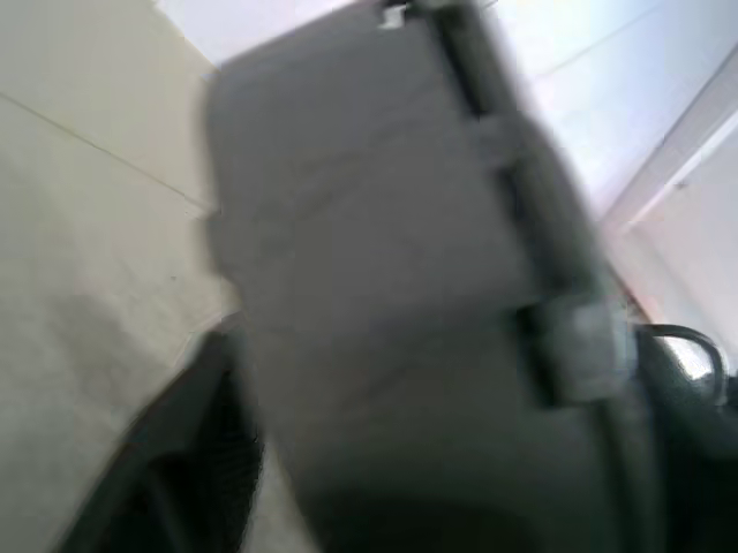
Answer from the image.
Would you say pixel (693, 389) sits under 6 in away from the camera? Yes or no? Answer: Yes
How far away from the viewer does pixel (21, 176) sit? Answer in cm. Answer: 20.9
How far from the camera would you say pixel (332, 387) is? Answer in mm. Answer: 61
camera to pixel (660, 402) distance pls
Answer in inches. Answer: 2.6
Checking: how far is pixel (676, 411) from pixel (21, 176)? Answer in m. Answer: 0.262
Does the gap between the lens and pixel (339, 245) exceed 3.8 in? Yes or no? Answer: No
